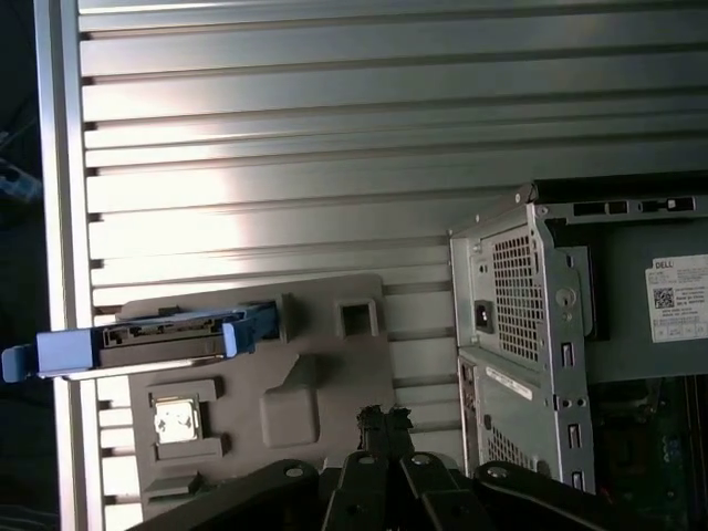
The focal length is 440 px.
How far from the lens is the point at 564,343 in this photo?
0.666 ft

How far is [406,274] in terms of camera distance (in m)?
0.376

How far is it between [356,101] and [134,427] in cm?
33.3

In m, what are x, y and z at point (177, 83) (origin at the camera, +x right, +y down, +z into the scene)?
(-0.153, -0.163, 0.377)

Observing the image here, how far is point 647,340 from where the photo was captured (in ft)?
0.719

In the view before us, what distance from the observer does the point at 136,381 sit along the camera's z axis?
0.360 m

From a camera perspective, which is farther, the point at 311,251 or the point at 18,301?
the point at 18,301

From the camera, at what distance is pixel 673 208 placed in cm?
21.2

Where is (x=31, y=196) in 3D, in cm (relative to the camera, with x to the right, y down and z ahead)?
(-86.1, -19.9, 115.6)

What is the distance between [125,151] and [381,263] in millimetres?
240

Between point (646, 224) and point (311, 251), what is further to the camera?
point (311, 251)

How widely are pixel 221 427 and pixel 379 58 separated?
34.3 centimetres

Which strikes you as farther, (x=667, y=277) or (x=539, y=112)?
(x=539, y=112)

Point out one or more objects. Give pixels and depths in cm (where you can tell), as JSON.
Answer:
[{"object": "grey fixture", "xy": [311, 377]}, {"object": "slatted metal table", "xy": [278, 133], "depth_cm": 37.7}]

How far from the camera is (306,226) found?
375 mm

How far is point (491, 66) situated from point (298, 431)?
1.122 feet

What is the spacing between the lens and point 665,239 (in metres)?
0.221

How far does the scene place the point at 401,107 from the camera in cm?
38.0
